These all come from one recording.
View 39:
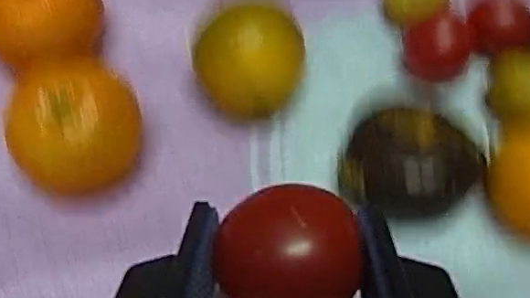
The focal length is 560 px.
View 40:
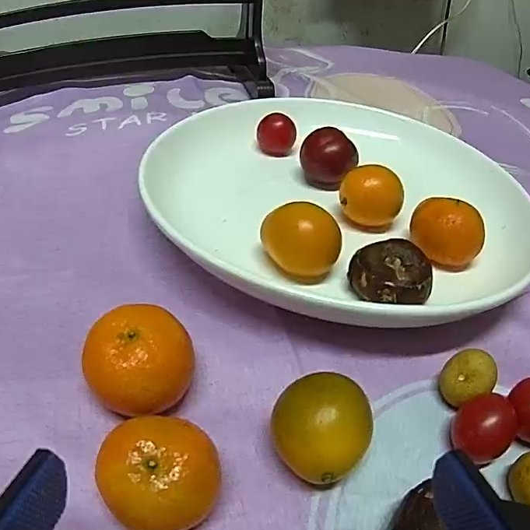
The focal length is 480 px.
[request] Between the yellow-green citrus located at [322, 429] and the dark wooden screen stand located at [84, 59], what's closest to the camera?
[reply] yellow-green citrus
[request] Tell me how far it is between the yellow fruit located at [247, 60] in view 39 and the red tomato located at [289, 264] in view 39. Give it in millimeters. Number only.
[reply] 84
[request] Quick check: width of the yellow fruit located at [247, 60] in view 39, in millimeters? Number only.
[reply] 37
